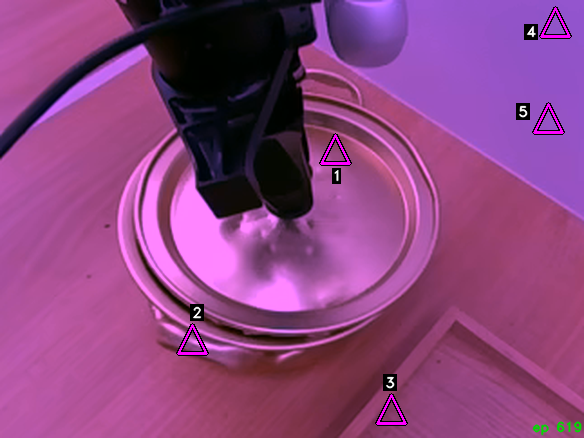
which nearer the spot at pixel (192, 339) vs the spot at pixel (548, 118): the spot at pixel (192, 339)
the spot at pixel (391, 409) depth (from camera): 40.0 cm
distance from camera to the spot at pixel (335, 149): 43.4 cm
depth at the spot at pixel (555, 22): 43.3 cm
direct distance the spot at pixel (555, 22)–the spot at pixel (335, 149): 15.7 cm
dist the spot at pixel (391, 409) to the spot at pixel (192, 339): 12.5 cm
